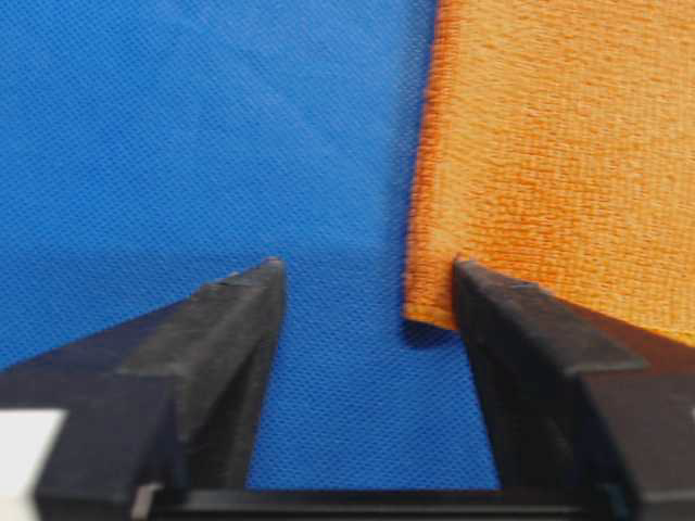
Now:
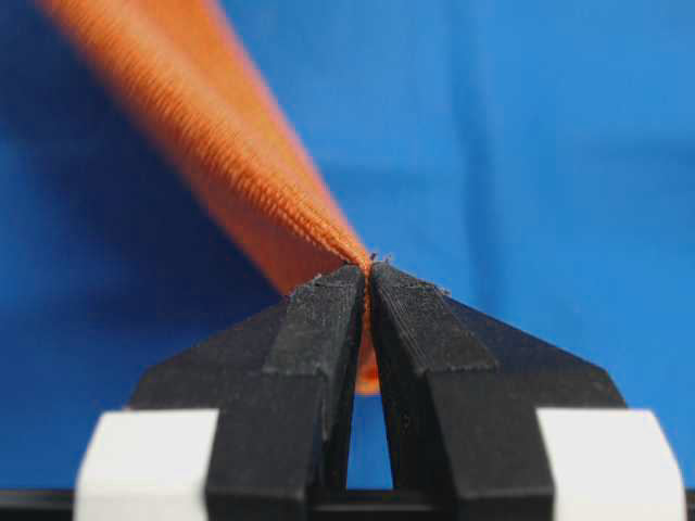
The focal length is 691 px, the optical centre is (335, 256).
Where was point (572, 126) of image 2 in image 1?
out of view
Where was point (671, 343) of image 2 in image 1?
out of view
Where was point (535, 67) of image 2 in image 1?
out of view
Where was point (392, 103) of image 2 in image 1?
out of view
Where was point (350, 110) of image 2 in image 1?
out of view
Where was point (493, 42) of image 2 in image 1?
out of view
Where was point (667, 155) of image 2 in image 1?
out of view
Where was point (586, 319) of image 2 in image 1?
out of view
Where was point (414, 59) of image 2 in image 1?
out of view
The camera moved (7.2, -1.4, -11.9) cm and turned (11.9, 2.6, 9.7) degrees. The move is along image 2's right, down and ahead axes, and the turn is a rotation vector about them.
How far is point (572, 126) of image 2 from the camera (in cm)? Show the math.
Match in image 1: out of view, so can't triangulate
Estimated depth ≈ 32.5 cm
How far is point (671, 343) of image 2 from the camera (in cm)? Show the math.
Match in image 1: out of view, so can't triangulate
Estimated depth ≈ 29.8 cm
